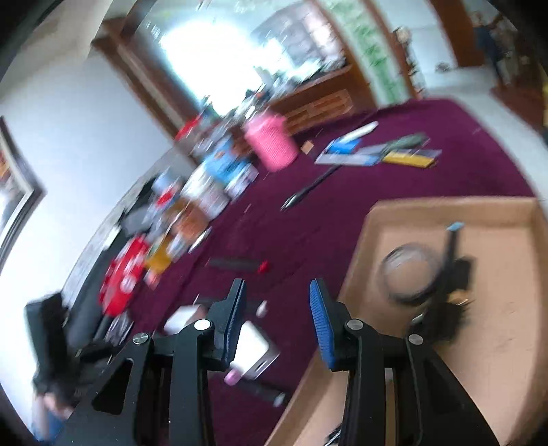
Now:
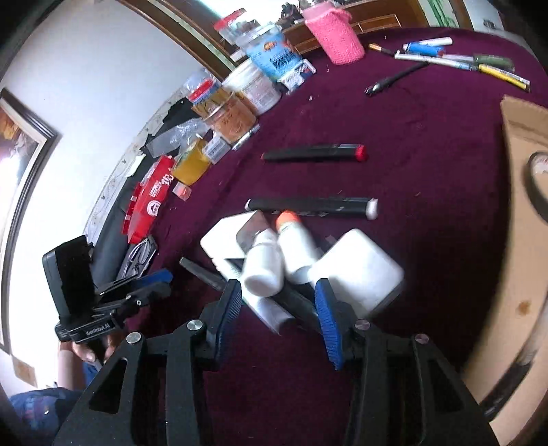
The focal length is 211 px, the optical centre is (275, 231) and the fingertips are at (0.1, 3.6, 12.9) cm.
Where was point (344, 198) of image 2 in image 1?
[247, 301]
